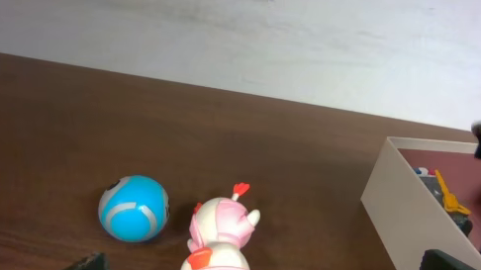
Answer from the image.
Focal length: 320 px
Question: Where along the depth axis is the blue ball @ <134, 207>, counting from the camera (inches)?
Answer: 10.4 inches

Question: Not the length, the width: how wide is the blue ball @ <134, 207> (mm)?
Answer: 56 millimeters

